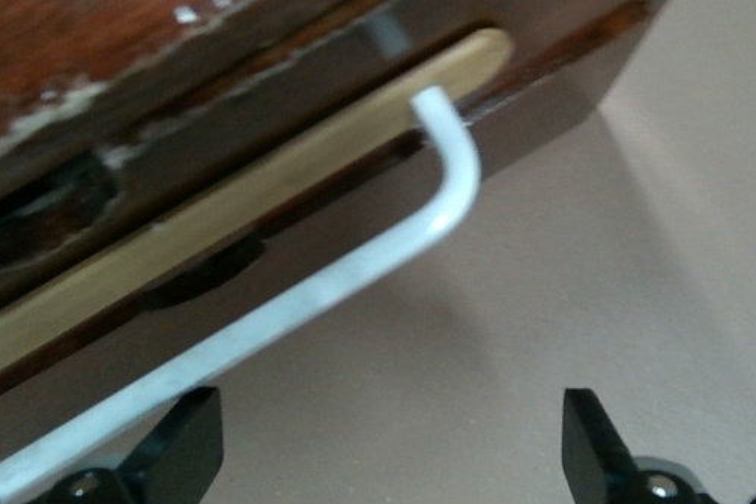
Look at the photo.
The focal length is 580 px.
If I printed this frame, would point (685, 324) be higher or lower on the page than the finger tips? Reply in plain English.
In the frame, point (685, 324) appears higher than the finger tips.
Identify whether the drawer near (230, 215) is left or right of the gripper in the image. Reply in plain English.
The drawer near (230, 215) is positioned to the gripper's left.
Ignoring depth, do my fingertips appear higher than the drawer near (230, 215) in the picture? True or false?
False.
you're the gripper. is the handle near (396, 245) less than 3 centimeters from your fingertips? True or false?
False.
